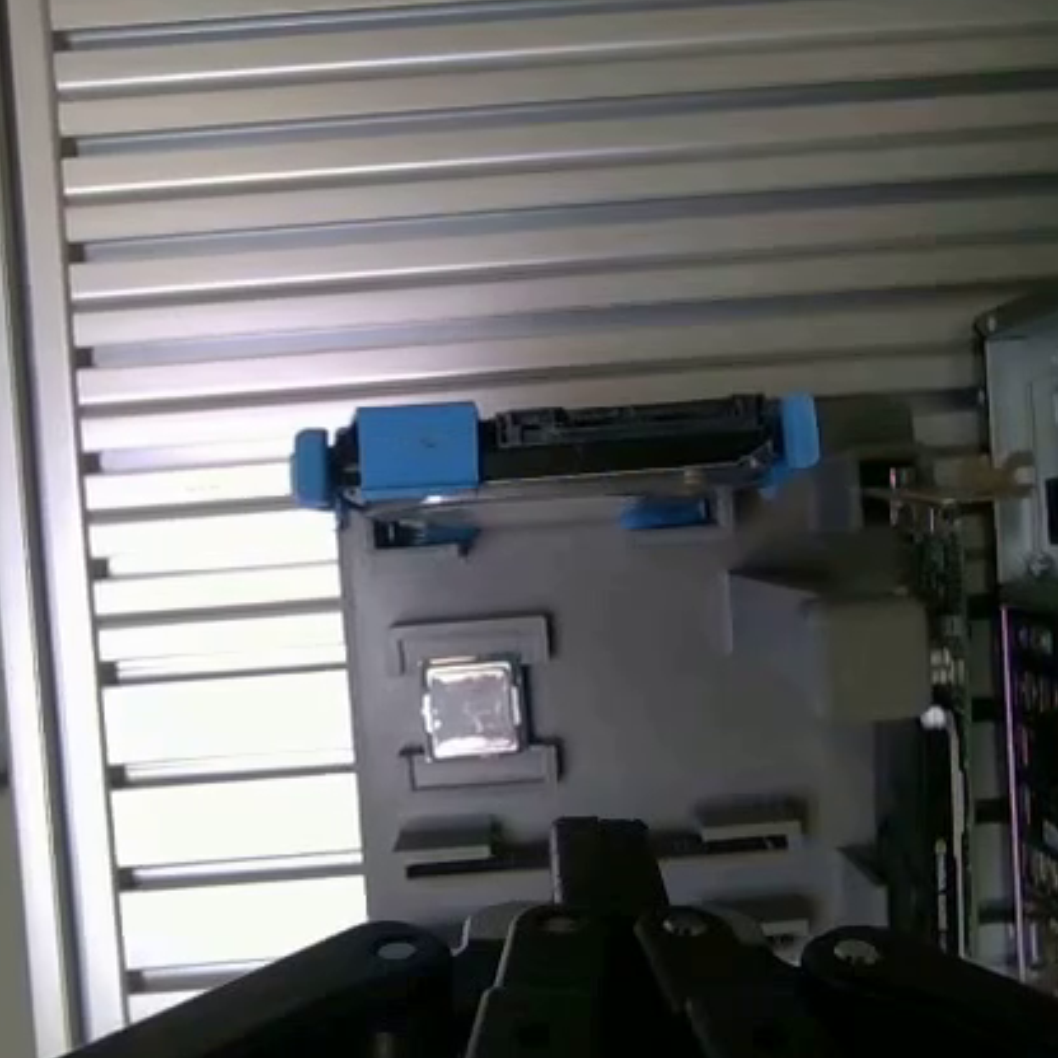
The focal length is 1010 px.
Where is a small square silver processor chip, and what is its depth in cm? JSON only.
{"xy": [469, 695], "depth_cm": 36.0}
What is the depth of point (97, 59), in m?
0.375
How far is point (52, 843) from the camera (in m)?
0.376
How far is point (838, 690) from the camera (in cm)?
23.7
